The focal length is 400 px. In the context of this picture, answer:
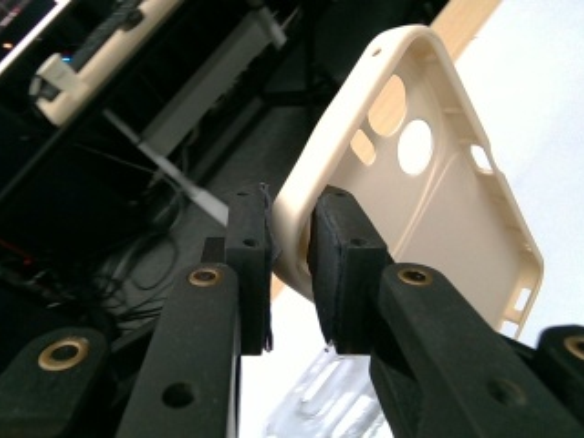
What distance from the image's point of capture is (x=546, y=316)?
0.283 meters

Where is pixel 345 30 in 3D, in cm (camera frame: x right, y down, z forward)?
(14.3, -50.8, 107.5)

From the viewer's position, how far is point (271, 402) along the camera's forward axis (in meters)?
0.349

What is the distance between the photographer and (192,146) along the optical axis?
81.47 inches

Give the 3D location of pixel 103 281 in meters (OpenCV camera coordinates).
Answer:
(-0.883, 0.294, 1.789)

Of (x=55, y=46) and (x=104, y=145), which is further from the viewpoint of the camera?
(x=104, y=145)

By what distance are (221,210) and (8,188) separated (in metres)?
0.838

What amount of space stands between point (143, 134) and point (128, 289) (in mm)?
657

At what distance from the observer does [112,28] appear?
3.955 ft

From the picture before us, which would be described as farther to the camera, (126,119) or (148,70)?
(148,70)

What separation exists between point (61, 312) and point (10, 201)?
2.414ft

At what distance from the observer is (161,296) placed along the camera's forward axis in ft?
4.963

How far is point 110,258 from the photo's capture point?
6.122 ft

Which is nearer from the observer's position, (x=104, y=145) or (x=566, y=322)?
(x=566, y=322)

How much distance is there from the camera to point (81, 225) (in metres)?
1.583

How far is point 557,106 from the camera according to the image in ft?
1.210

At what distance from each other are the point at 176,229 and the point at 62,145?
2.898 feet
